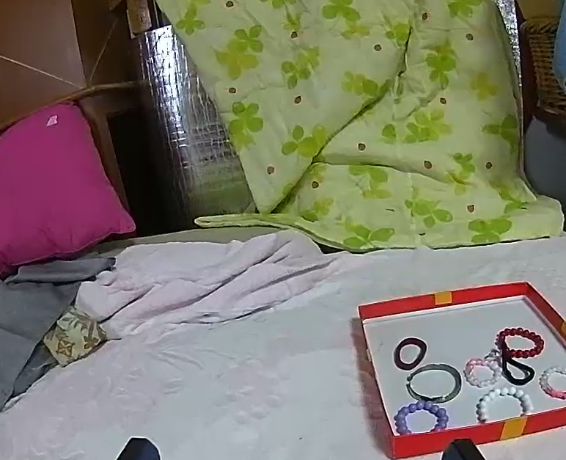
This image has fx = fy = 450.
Between the surface at (314,366) and the surface at (278,441), the nearer to the camera turns out to be the surface at (278,441).
The surface at (192,216) is at a depth of 1.277 m.
Measured from the camera, the surface at (121,440) is 0.474 m away.
Relative to the camera, the surface at (419,10) sits at a depth of 1.003 m.
From the lens, the surface at (157,367) is about 0.618 m away.
